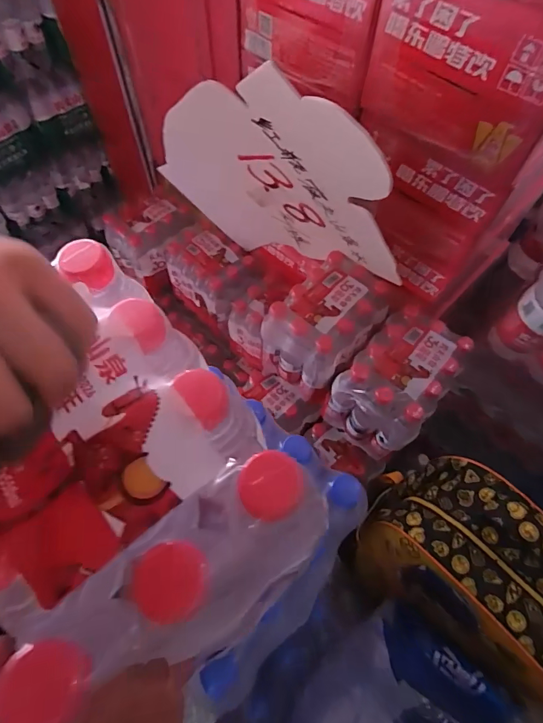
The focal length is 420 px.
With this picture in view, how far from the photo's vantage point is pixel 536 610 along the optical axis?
480 mm

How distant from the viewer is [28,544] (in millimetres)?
184

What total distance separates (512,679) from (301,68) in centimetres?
92.7

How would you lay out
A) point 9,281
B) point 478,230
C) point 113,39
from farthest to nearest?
point 113,39 > point 478,230 > point 9,281

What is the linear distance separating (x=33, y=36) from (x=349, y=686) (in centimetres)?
152.9

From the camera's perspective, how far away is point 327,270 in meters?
0.882

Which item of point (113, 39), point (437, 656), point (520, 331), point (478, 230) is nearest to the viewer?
point (437, 656)

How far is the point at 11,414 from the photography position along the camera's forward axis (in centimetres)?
17.0

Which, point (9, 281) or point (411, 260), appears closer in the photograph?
point (9, 281)

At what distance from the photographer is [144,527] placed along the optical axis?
0.187 metres

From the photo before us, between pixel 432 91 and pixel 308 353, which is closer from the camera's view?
pixel 432 91

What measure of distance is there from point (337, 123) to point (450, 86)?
0.186 meters

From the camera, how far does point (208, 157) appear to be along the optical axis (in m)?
0.871

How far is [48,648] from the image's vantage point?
0.166 meters

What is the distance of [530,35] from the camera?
1.555 feet

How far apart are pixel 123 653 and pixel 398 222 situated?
2.546 feet

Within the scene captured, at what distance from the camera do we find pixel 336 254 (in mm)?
880

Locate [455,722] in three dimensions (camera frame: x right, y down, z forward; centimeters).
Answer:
(18.2, 35.8, 41.7)

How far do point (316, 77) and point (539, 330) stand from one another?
0.572 m

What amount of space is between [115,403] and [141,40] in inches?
44.69

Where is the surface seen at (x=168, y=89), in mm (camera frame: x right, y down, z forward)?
(-261, -688, 1066)

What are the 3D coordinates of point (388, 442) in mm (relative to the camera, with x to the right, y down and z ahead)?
(232, 159, 832)

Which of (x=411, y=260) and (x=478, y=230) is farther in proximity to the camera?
(x=411, y=260)
